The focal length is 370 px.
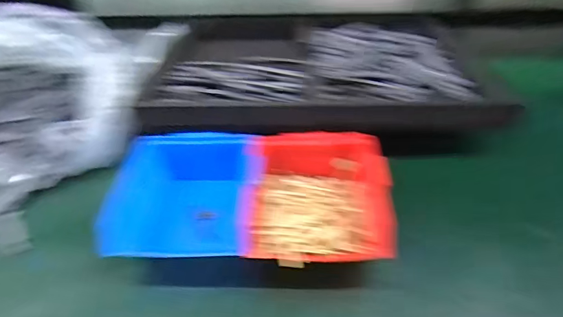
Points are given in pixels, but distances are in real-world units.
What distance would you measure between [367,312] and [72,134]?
15.67 inches

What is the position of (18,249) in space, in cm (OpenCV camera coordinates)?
(-27.3, 9.4, 38.7)

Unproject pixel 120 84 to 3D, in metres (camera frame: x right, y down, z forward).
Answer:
(-0.197, -0.091, 0.455)

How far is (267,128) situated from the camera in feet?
1.578

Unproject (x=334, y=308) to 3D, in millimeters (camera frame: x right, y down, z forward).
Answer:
(49, 138, 341)

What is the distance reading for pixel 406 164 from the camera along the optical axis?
89.3 cm

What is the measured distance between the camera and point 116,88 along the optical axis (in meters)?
0.453

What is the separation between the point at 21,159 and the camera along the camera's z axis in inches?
17.43

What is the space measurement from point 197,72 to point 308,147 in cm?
20.6

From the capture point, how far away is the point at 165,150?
1.261 feet

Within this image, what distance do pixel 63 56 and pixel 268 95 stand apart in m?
0.249

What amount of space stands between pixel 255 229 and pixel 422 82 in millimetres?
287

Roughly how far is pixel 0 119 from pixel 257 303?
1.262ft

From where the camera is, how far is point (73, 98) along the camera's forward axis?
0.455m

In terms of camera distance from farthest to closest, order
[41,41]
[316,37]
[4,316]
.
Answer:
[316,37] > [41,41] > [4,316]

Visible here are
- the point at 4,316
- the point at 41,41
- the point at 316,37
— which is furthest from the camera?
the point at 316,37

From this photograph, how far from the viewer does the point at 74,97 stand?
0.454 metres

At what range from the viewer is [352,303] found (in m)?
0.338

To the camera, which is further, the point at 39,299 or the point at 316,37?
the point at 316,37

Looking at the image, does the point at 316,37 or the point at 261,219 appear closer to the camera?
the point at 261,219

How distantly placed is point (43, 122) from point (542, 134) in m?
0.761

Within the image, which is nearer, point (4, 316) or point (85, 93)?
point (4, 316)

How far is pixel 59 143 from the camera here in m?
0.458
